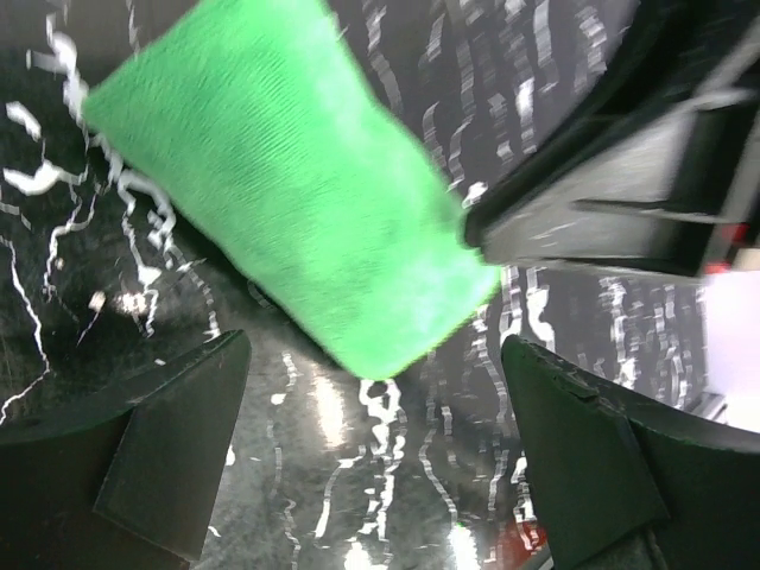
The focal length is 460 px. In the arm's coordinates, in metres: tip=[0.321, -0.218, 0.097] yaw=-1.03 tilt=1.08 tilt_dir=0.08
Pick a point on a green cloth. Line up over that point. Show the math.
Green cloth: at (249, 112)
Going straight down, the gripper lands at: (255, 336)
Gap right in the picture ≈ -0.034 m
Gap up in the picture ≈ 0.076 m
Picture right, in the arm's axes = (cos(yaw), sin(yaw)) = (cos(-1.03), sin(-1.03)) = (0.515, -0.857)
Picture up, in the arm's axes = (-sin(yaw), cos(yaw)) = (0.857, 0.515)
Move = gap right × picture right + gap up × picture up = -0.034 × (0.515, -0.857) + 0.076 × (0.857, 0.515) = (0.048, 0.068) m
Goal = tip + move = (0.321, -0.218) + (0.048, 0.068) = (0.369, -0.150) m
Distance to move = √(0.048² + 0.068²) = 0.083 m
Lined up to begin with (within 0.02 m)? 0.083 ≥ 0.02, so no
